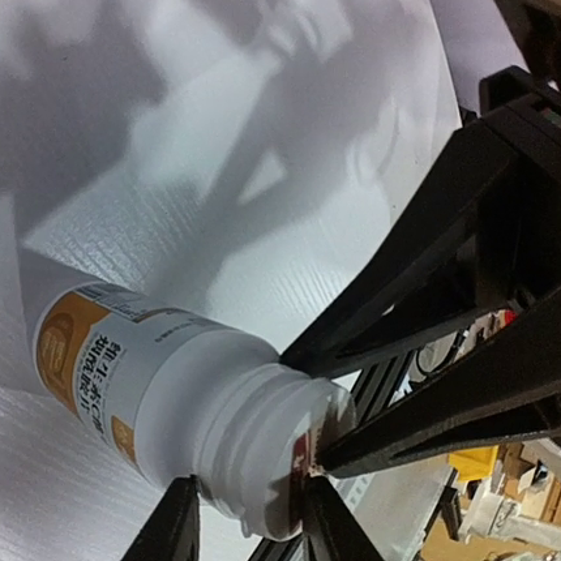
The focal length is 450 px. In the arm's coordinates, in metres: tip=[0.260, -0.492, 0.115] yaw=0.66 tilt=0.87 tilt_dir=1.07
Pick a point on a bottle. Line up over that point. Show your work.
Bottle: at (189, 395)
Spot straight below the gripper: (244, 494)
Gap right in the image ≈ -0.004 m
Gap up in the image ≈ 0.024 m
Image right, in the arm's axes = (cos(yaw), sin(yaw)) = (cos(0.66), sin(0.66)) = (0.790, 0.613)
Image up, in the arm's axes = (-sin(yaw), cos(yaw)) = (-0.613, 0.790)
Move = gap right × image right + gap up × image up = -0.004 × (0.790, 0.613) + 0.024 × (-0.613, 0.790) = (-0.018, 0.017) m
New position = tip + move = (0.260, -0.492) + (-0.018, 0.017) = (0.242, -0.475) m
Length of the move = √((-0.018)² + 0.017²) = 0.025 m
Lined up already (within 0.02 m)? 0.025 ≥ 0.02, so no
